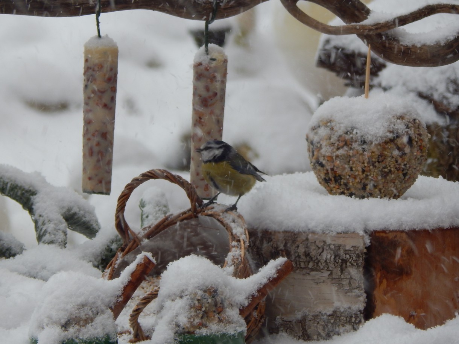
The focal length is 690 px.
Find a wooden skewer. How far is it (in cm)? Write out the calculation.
Position in the image: (367, 72)
Endpoints: (366, 97), (369, 44)
Apparent size = √((369 - 366)² + (97 - 44)²) = 53 px
True size ≈ 10.0 cm
Depth = focal length · true size / apparent size = 690 · 10.0 / 53 = 130.2 cm
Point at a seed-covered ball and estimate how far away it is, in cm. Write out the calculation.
Position in the image: (367, 146)
Endpoints: (308, 143), (426, 149)
Apparent size = √((426 - 308)² + (149 - 143)²) = 118 px
True size ≈ 21.5 cm
Depth = focal length · true size / apparent size = 690 · 21.5 / 118 = 125.7 cm
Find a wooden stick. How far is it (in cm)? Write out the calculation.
Position in the image: (133, 284)
Endpoints: (113, 317), (149, 258)
Apparent size = √((149 - 113)² + (317 - 258)²) = 69 px
True size ≈ 9.2 cm
Depth = focal length · true size / apparent size = 690 · 9.2 / 69 = 92.0 cm
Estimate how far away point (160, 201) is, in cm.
149.1
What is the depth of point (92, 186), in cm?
123.7
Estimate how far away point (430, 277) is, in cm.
116.7
